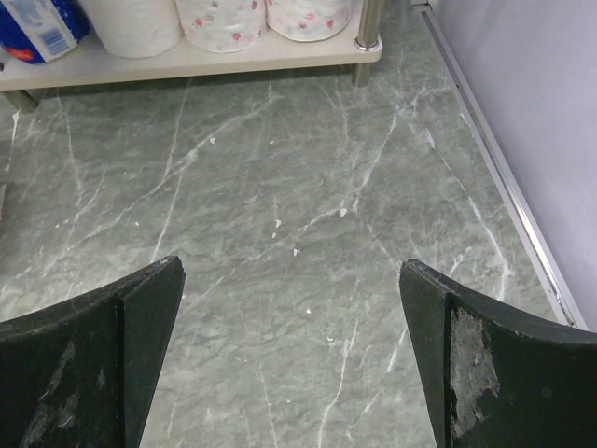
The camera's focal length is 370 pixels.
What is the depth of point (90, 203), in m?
0.436
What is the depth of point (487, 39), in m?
0.513
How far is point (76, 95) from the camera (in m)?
0.507
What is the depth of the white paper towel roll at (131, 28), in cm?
41.3
